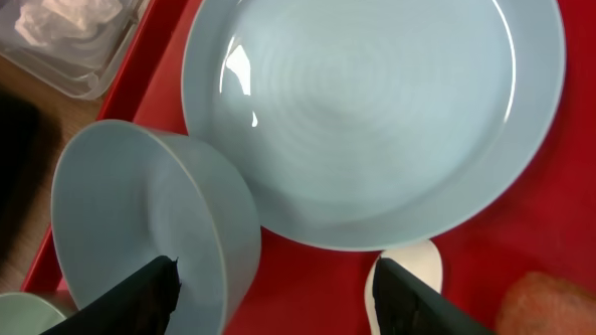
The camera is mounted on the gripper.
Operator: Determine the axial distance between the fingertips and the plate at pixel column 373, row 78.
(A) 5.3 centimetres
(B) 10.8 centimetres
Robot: B
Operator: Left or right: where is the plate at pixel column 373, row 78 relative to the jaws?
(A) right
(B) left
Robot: A
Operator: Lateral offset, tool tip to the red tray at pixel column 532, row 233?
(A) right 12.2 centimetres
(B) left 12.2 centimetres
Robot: A
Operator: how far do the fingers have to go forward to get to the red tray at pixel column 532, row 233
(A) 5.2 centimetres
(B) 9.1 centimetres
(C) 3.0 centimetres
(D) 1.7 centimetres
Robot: A
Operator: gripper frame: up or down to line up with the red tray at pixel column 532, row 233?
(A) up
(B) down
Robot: B
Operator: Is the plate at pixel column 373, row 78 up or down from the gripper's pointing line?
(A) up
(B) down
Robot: A
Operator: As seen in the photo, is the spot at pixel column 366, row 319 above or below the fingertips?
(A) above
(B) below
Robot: B
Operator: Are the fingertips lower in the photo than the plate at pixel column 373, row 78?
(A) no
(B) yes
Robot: B
